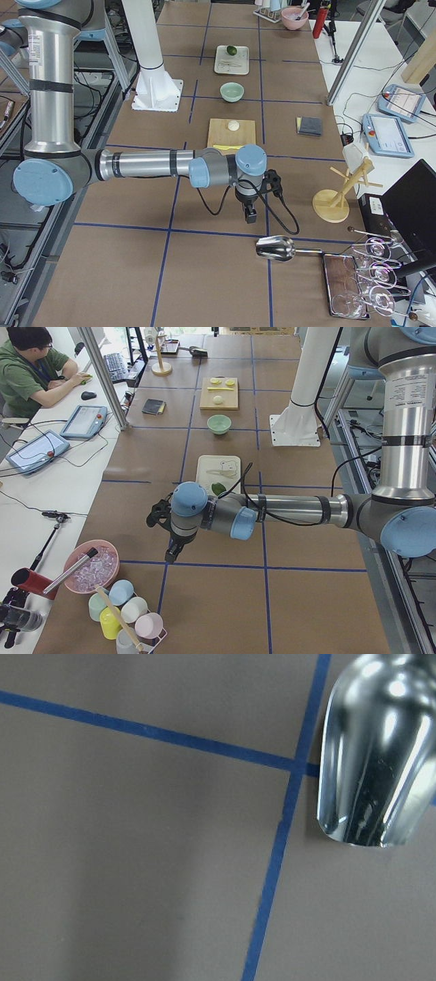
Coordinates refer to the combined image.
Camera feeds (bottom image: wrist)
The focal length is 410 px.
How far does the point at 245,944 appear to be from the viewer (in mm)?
334

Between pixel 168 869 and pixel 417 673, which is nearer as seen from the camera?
pixel 417 673

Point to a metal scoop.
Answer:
(388, 746)

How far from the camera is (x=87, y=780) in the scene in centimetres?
32.8

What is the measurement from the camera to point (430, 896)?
0.33m

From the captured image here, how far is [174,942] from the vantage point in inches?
13.16

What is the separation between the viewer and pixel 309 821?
1.080ft

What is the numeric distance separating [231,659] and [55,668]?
14.3 centimetres

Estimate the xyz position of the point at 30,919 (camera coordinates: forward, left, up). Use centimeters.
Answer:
(33.4, 15.2, -8.3)

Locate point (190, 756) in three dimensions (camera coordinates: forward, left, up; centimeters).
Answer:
(32.7, 2.2, 4.9)

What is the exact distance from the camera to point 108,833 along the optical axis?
330 millimetres

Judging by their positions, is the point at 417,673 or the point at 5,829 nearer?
the point at 417,673

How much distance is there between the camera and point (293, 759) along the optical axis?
1.072ft

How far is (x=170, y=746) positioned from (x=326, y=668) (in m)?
0.14

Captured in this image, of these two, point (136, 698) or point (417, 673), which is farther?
point (136, 698)

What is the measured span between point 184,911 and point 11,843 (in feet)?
0.49

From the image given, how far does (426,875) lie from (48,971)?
0.31m

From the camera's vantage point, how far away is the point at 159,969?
0.34m
